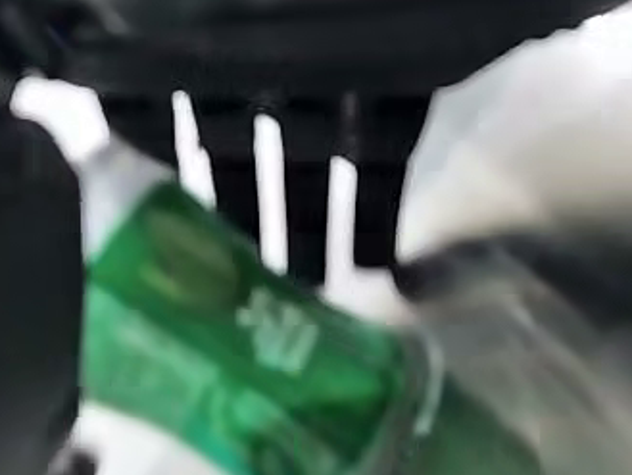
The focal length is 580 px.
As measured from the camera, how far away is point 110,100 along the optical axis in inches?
4.39

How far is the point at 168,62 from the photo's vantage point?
62 mm

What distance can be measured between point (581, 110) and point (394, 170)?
59mm

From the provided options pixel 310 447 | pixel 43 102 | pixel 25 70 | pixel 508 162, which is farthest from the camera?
pixel 43 102

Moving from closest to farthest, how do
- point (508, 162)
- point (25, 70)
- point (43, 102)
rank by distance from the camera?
point (25, 70) < point (508, 162) < point (43, 102)

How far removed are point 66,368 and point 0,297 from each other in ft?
0.056

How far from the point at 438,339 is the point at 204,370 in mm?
61

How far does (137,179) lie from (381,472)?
6.7cm

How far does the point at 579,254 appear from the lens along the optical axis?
136mm

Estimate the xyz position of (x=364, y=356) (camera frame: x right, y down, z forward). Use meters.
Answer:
(0.008, 0.021, 0.101)

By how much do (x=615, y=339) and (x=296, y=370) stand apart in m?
0.074

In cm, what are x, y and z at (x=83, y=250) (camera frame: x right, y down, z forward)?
(-3.0, 0.2, 7.4)

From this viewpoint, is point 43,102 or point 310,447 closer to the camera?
point 310,447

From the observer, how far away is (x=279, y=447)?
0.099 m

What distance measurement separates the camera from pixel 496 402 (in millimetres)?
132

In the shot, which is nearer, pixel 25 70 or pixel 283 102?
pixel 25 70

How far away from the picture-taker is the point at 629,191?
136mm

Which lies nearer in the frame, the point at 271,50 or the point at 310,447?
the point at 271,50

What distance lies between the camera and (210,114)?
0.408 ft

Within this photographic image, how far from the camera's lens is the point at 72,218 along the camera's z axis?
6.9 centimetres

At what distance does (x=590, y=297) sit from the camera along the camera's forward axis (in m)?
0.133

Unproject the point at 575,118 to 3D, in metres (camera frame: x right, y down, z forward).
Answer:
(0.063, -0.029, 0.143)

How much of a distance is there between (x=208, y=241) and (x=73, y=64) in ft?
0.166
